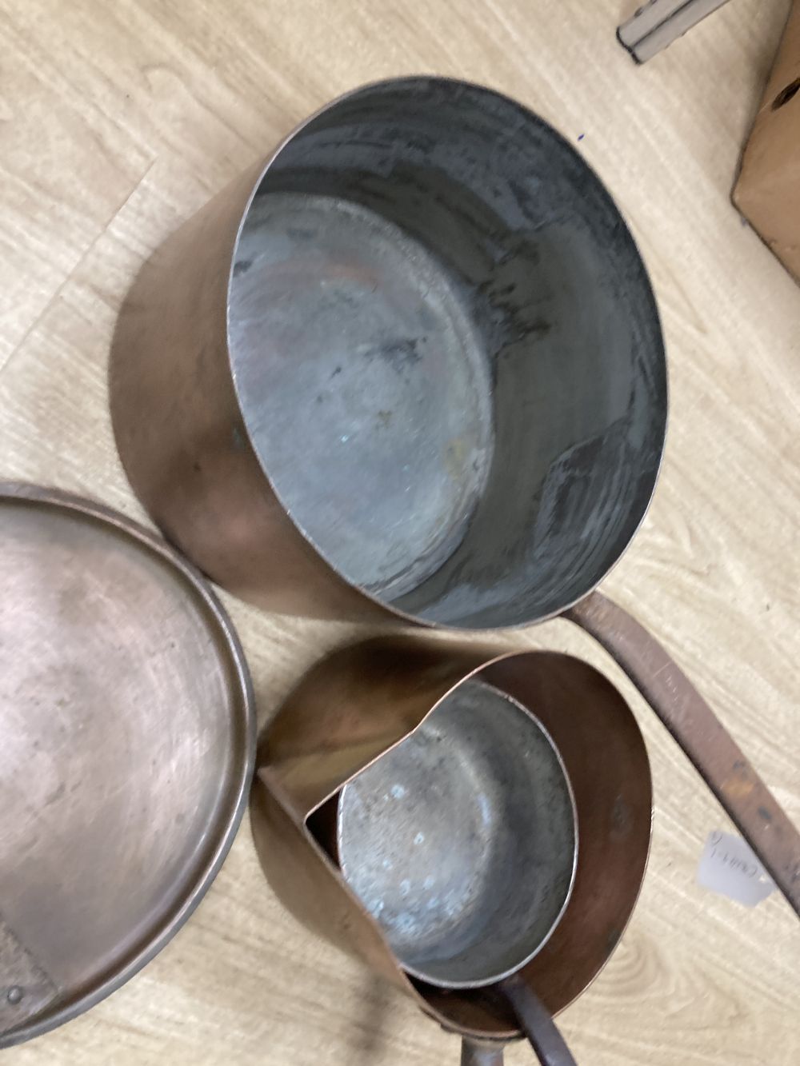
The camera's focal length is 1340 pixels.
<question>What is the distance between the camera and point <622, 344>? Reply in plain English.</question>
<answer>Measured from the camera, point <622, 344> is 63.5 centimetres away.</answer>
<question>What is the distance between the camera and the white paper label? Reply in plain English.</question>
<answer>Measured from the camera, the white paper label is 76.2 centimetres away.</answer>
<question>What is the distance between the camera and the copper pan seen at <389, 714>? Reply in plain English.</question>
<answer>Measured from the camera, the copper pan seen at <389, 714> is 57.7 centimetres away.</answer>
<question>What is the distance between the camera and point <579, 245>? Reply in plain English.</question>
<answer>Measured from the camera, point <579, 245> is 64.2 centimetres away.</answer>
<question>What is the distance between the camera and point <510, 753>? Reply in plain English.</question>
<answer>Measured from the camera, point <510, 753> is 66.4 centimetres away.</answer>
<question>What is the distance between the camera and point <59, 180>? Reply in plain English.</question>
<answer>Measured from the camera, point <59, 180> is 60.1 centimetres away.</answer>
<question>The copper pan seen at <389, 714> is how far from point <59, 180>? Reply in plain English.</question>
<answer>The Euclidean distance from point <59, 180> to the copper pan seen at <389, 714> measures 28.0 centimetres.</answer>
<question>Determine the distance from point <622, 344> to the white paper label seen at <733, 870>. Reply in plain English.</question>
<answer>A string stretched from point <622, 344> to the white paper label seen at <733, 870> would measure 32.0 centimetres.</answer>
